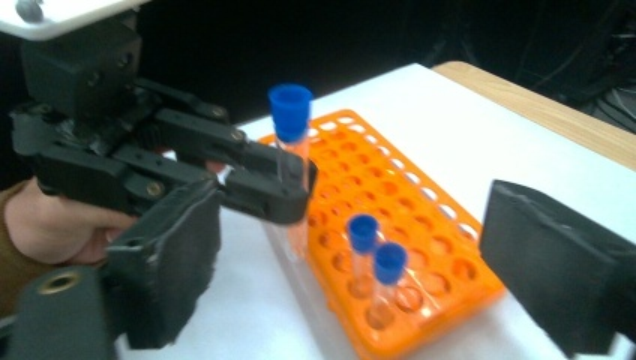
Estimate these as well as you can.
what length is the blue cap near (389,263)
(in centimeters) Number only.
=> 1.9
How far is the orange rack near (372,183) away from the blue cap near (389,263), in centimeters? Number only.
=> 14.1
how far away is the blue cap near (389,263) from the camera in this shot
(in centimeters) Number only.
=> 15.1
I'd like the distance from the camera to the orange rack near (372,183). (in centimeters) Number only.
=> 28.7
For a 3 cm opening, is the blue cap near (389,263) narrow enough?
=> Yes.
